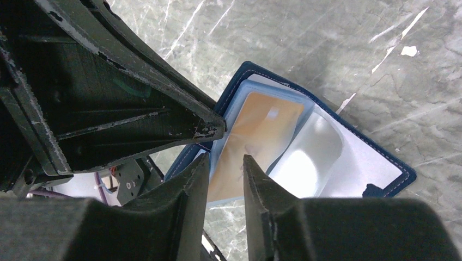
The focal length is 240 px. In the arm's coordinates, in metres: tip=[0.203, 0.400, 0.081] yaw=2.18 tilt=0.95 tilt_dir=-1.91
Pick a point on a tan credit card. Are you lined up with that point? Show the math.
Tan credit card: at (263, 127)
Going straight down, the gripper lands at: (227, 158)
Gap right in the picture ≈ 0.013 m
Gap up in the picture ≈ 0.019 m
Picture right, in the arm's axes = (cos(yaw), sin(yaw)) = (cos(2.18), sin(2.18)) = (-0.572, 0.820)
Picture up, in the arm's axes = (-sin(yaw), cos(yaw)) = (-0.820, -0.572)
Move = gap right · picture right + gap up · picture up = 0.013 · (-0.572, 0.820) + 0.019 · (-0.820, -0.572) = (-0.023, 0.000) m
Target = tip + move = (0.203, 0.400) + (-0.023, 0.000) = (0.180, 0.400) m
Length of the move = √((-0.023)² + 0.000²) = 0.023 m
Lined up (within 0.02 m)? 0.023 ≥ 0.02, so no
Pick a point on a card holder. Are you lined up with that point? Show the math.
Card holder: at (363, 172)
Going straight down, the gripper lands at: (227, 158)
Gap right in the picture ≈ 0.065 m
Gap up in the picture ≈ -0.014 m
Picture right, in the arm's axes = (cos(yaw), sin(yaw)) = (cos(2.18), sin(2.18)) = (-0.572, 0.820)
Picture up, in the arm's axes = (-sin(yaw), cos(yaw)) = (-0.820, -0.572)
Move = gap right · picture right + gap up · picture up = 0.065 · (-0.572, 0.820) + (-0.014) · (-0.820, -0.572) = (-0.026, 0.061) m
Target = tip + move = (0.203, 0.400) + (-0.026, 0.061) = (0.177, 0.461) m
Length of the move = √((-0.026)² + 0.061²) = 0.066 m
Lined up (within 0.02 m)? 0.066 ≥ 0.02, so no
